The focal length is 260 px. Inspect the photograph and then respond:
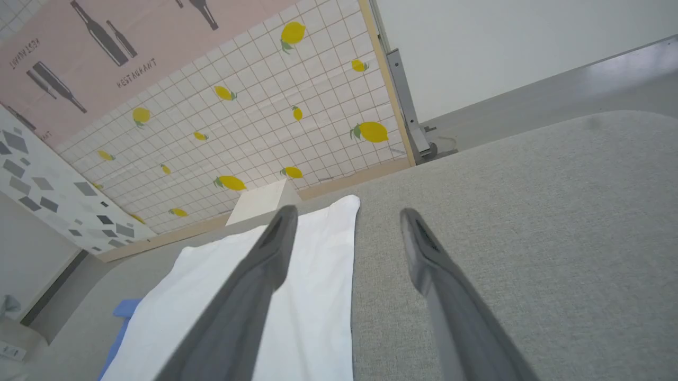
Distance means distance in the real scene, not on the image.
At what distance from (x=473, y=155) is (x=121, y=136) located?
1142mm

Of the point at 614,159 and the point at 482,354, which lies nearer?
the point at 482,354

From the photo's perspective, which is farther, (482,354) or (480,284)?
(480,284)

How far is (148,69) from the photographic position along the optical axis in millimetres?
772

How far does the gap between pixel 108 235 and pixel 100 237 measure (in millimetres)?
64

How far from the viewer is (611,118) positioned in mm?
312

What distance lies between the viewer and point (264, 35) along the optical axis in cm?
70.4

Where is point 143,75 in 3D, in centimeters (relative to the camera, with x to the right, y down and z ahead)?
(-60.3, -35.3, 78.2)

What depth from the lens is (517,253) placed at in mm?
226

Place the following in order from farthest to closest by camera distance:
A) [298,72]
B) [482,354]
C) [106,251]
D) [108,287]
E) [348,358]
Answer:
1. [106,251]
2. [298,72]
3. [108,287]
4. [348,358]
5. [482,354]

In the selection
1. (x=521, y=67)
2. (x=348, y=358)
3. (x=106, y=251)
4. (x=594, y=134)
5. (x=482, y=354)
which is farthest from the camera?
(x=106, y=251)

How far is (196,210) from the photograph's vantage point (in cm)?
116.3

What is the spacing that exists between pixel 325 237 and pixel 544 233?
23.2 centimetres

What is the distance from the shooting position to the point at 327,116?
84.4 centimetres

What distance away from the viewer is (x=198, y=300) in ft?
1.15

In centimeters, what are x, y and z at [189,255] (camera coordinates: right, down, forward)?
(-26.4, 11.7, 45.7)

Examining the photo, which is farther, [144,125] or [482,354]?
[144,125]

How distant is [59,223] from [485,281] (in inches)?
74.78

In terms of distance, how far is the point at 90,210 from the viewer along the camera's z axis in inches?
47.39

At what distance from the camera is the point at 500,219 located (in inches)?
10.23

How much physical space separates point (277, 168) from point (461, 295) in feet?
3.17

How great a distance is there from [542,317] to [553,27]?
3.297 feet

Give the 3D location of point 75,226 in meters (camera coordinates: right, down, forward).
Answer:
(-1.366, 0.192, 1.295)
